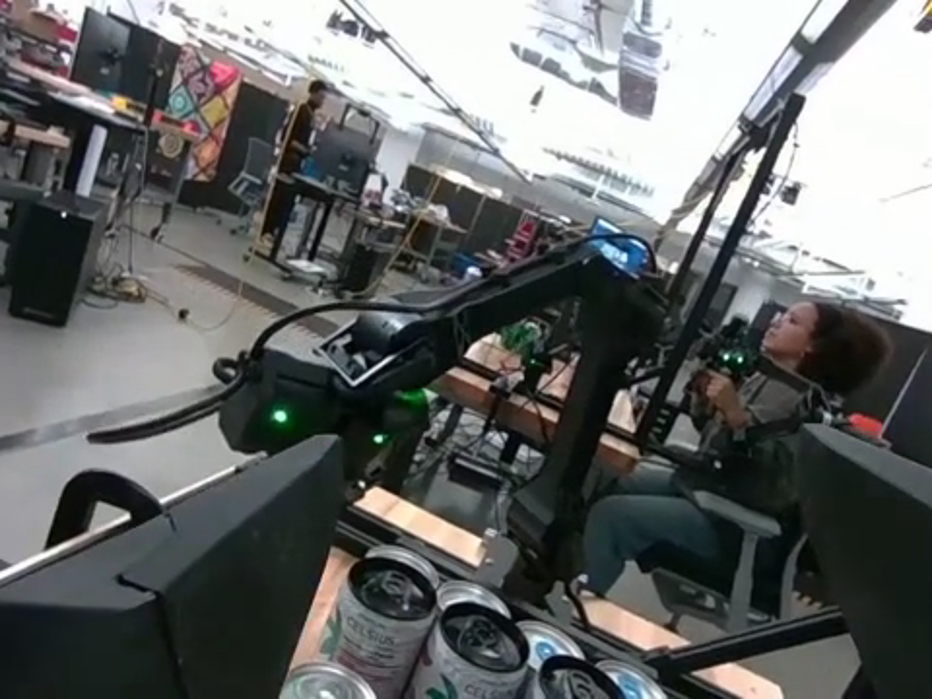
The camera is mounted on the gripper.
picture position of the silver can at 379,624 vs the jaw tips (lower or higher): lower
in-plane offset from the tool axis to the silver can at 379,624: 2.9 in left, then 7.8 in down
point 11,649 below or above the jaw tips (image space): below
